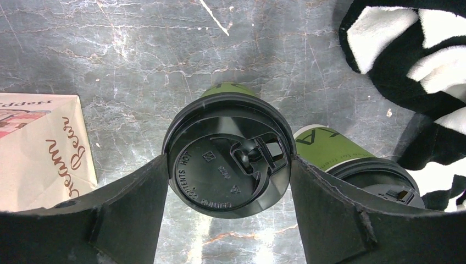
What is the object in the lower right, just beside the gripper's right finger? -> It is a green container with a black lid, lying on its side.
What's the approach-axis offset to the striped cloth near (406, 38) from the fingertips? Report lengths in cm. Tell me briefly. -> About 11.4 cm.
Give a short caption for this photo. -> Gripper over a green container with a black lid
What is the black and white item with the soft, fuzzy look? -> A striped cloth or knitted item
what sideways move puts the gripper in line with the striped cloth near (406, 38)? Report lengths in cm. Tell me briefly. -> For the striped cloth near (406, 38): 15.6 cm to the right.
